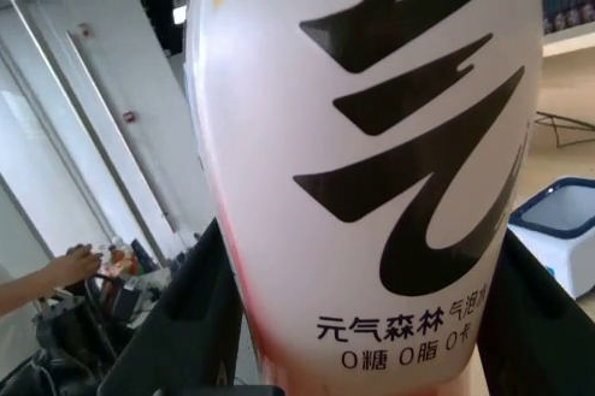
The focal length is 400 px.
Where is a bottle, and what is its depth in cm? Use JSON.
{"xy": [364, 98], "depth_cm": 5.5}
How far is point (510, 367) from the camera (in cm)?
8.1
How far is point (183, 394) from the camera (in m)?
0.062
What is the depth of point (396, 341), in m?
0.076
